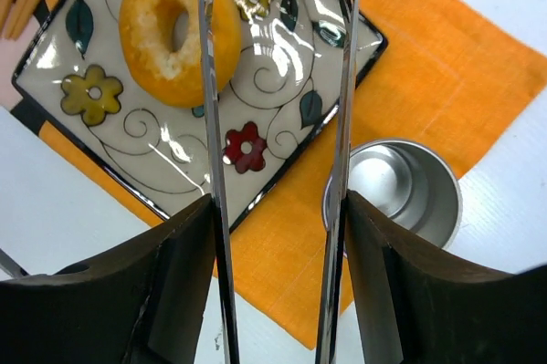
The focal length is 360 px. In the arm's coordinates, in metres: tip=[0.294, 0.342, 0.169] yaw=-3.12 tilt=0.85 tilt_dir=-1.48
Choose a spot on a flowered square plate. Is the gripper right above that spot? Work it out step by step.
Flowered square plate: at (278, 99)
Spot straight below the gripper: (301, 173)
Offset right in the picture ≈ -0.016 m
Offset up in the picture ≈ 0.055 m
Picture right, in the arm's axes = (cos(yaw), sin(yaw)) = (cos(-3.12), sin(-3.12)) = (-1.000, -0.022)
Picture up, in the arm's axes = (-sin(yaw), cos(yaw)) = (0.022, -1.000)
Move = offset right × picture right + offset up × picture up = -0.016 × (-1.000, -0.022) + 0.055 × (0.022, -1.000) = (0.017, -0.055) m
New position = tip + move = (0.294, 0.342) + (0.017, -0.055) = (0.311, 0.287) m
Distance to move = √(0.017² + (-0.055)²) = 0.058 m
Lined up (within 0.02 m)? 0.058 ≥ 0.02, so no
